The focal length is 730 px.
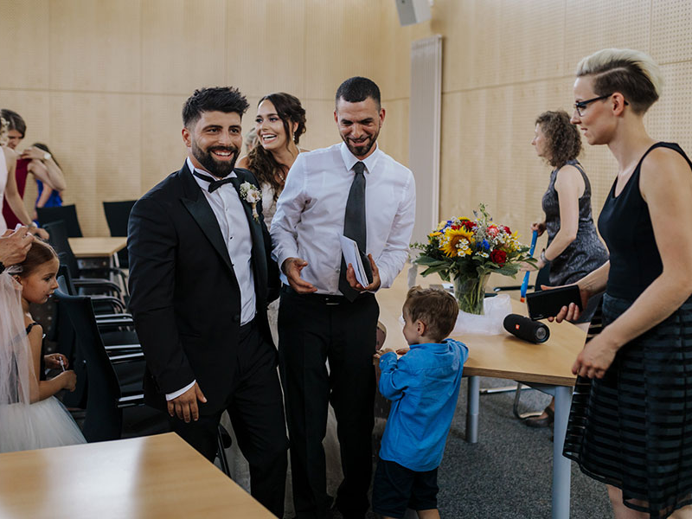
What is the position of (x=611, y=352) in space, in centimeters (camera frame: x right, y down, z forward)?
(73, 25, 200)

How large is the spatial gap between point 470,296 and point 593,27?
3595 millimetres

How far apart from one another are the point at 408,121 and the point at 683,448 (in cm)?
712

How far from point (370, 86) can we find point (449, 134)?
543 cm

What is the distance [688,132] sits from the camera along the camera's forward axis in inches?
197

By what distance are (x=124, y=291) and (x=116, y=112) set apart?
2570 mm

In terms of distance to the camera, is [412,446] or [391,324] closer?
[412,446]

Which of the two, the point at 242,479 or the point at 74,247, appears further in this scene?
the point at 74,247

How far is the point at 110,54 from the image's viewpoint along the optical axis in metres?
8.55

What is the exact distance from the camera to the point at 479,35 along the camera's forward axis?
24.5ft

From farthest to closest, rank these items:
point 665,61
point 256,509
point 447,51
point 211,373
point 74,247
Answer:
point 447,51 > point 74,247 > point 665,61 > point 211,373 > point 256,509

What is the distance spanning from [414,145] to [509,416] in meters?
4.65

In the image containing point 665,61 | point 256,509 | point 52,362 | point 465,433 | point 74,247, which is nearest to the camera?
point 256,509

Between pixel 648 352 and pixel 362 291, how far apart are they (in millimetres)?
1060

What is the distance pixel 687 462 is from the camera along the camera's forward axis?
2.03 meters

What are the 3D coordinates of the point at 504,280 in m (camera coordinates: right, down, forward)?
(1.56, 0.21, 7.20)

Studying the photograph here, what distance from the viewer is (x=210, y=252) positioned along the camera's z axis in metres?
2.39

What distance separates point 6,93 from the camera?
8.25 meters

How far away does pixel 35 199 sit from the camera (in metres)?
8.53

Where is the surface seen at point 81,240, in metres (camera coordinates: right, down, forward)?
(-2.46, -0.18, 6.78)

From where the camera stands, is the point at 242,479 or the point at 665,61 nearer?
the point at 242,479

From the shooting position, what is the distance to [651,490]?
78.6 inches

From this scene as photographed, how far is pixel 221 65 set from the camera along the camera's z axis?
8936mm
